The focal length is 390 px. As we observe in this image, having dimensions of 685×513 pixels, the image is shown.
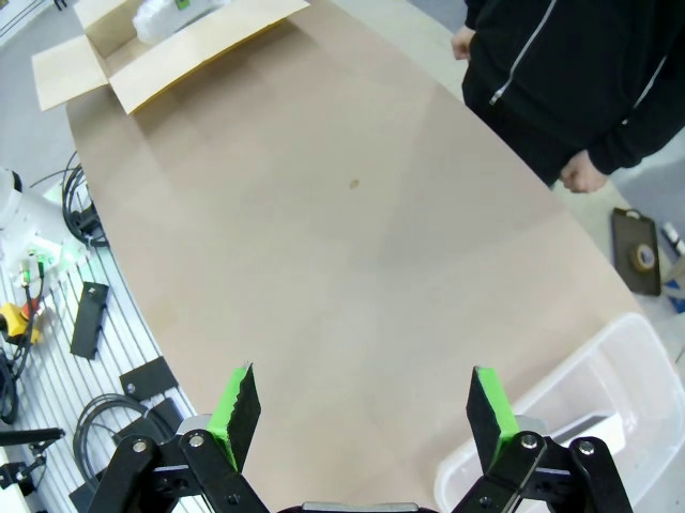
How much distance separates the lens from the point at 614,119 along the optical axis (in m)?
0.506

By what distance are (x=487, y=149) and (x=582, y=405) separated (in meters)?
0.406

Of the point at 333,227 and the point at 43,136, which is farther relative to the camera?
the point at 43,136

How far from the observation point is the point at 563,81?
0.496 meters

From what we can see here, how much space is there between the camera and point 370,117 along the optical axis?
581mm

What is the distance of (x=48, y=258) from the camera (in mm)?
646

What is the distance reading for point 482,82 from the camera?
655 mm

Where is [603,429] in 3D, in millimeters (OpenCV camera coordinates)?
(311, 196, 359)

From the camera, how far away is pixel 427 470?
0.423 metres

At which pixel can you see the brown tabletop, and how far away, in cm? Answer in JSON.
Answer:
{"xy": [353, 246], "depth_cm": 51.6}

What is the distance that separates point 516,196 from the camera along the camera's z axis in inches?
20.88

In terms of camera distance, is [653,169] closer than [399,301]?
No

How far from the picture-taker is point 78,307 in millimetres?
637

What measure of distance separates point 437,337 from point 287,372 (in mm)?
193

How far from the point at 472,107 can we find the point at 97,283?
32.91 inches

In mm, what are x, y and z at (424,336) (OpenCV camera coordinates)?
(104, 89, 476)

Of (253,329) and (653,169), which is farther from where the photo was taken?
(653,169)

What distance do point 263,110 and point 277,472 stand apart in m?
0.540
